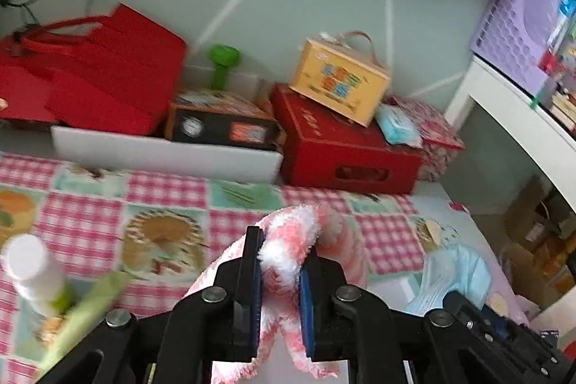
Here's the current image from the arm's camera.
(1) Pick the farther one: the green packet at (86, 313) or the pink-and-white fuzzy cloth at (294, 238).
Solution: Looks like the green packet.
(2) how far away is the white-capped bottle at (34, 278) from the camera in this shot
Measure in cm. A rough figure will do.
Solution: Somewhere near 19 centimeters.
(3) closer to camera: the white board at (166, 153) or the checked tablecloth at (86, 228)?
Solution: I'd say the checked tablecloth.
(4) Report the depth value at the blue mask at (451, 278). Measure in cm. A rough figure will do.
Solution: 20 centimeters.
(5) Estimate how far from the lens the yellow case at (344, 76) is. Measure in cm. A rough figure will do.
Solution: Somewhere near 65 centimeters.
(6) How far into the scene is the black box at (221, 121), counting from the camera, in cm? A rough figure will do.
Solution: That's 49 centimeters.
